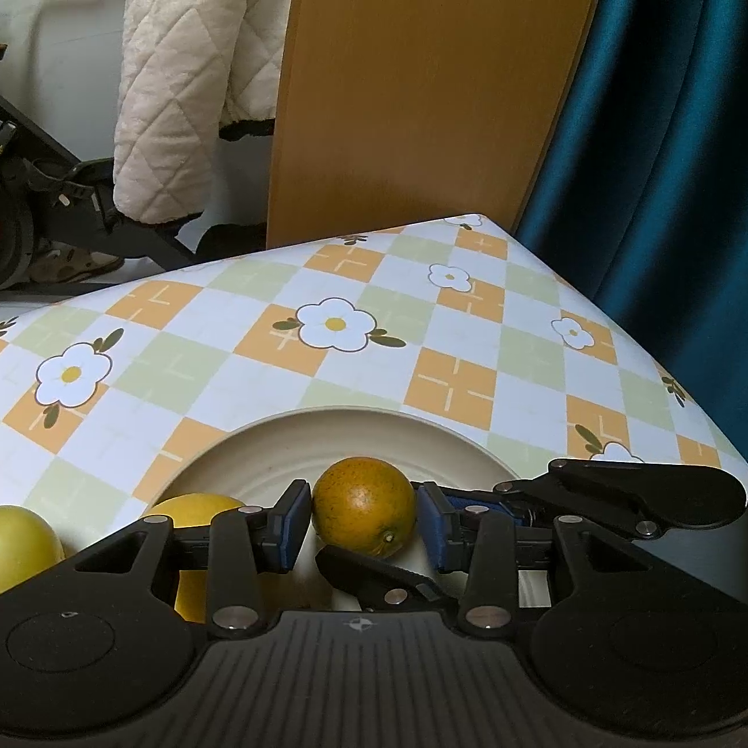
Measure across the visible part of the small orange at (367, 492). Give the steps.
Real size ~ 3.5 cm
Endpoints: (351, 549), (378, 459)
Apparent size = sqrt((378 - 351)**2 + (549 - 459)**2) = 94 px
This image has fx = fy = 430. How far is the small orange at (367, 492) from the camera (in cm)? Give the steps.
Depth = focal length * real size / apparent size = 430 * 3.5 / 94 = 16.0 cm
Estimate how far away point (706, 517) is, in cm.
10.3
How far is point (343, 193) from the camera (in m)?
0.463
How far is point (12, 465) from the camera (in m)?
0.177
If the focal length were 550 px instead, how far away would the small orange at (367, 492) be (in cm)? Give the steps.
Depth = focal length * real size / apparent size = 550 * 3.5 / 94 = 20.5 cm
